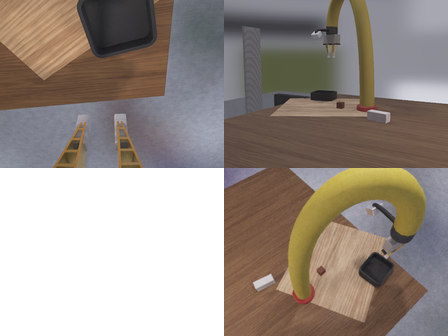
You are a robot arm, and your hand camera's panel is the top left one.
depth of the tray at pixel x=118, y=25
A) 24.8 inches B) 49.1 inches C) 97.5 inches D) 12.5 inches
D
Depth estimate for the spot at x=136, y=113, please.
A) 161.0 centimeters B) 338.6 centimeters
A
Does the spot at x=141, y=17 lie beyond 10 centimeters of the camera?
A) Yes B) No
A
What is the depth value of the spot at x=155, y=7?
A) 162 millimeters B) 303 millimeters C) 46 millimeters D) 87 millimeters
B
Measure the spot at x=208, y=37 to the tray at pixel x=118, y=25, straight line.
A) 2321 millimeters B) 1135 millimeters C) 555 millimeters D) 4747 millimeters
B
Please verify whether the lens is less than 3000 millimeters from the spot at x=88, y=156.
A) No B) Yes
B
